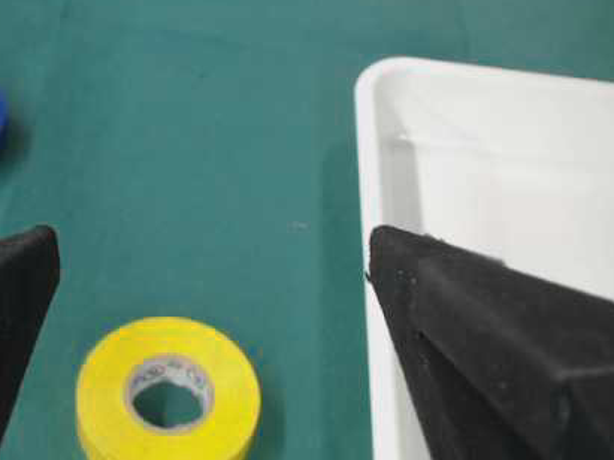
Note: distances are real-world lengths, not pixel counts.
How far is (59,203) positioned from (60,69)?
96 millimetres

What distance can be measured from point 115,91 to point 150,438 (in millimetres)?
213

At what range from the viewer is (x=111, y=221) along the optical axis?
0.453 metres

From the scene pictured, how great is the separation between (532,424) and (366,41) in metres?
0.499

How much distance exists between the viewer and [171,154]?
489mm

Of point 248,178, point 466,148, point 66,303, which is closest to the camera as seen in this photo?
point 66,303

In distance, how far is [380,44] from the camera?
1.897ft

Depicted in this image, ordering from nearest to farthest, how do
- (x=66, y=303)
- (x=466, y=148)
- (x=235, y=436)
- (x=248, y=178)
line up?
(x=235, y=436) → (x=66, y=303) → (x=248, y=178) → (x=466, y=148)

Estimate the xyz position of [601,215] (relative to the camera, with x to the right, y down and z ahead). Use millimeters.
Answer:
(153, -8, 518)

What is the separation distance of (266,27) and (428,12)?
0.108 metres

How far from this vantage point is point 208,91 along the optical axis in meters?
0.523

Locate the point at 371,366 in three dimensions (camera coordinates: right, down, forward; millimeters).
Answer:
(25, 54, 384)

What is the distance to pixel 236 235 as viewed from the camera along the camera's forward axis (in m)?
0.463

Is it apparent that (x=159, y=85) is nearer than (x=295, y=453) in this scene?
No

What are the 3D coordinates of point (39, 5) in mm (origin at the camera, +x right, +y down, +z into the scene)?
(-153, -129, 543)

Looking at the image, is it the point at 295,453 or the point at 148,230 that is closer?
the point at 295,453

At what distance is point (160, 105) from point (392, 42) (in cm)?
15.4

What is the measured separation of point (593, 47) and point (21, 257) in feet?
1.780

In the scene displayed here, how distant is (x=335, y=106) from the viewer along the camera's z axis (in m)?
0.534

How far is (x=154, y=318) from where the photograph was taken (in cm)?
40.3

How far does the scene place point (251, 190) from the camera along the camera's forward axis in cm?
48.3

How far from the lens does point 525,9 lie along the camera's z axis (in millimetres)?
629

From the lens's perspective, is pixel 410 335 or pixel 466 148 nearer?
pixel 410 335
